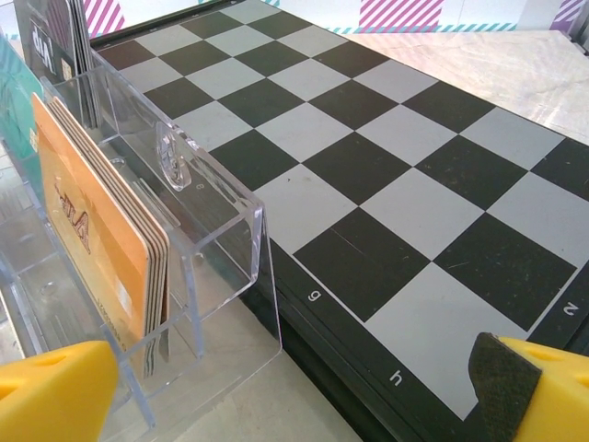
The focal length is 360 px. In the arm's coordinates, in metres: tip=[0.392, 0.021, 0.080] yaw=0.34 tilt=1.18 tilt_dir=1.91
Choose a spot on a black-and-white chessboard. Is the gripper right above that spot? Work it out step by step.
Black-and-white chessboard: pixel (386, 157)
Where the gripper would land: (299, 423)
Offset right in the picture ≈ 0.048 m
Offset up in the picture ≈ 0.112 m
Picture right, in the arm's axes = (cos(yaw), sin(yaw)) = (cos(0.34), sin(0.34)) = (0.943, 0.333)
Picture up, in the arm's axes = (-sin(yaw), cos(yaw)) = (-0.333, 0.943)
Move = offset right × picture right + offset up × picture up = 0.048 × (0.943, 0.333) + 0.112 × (-0.333, 0.943) = (0.008, 0.122) m
New position = tip + move = (0.392, 0.021) + (0.008, 0.122) = (0.400, 0.143) m
Distance to move = √(0.008² + 0.122²) = 0.122 m
Lined up (within 0.02 m)? 0.122 ≥ 0.02, so no
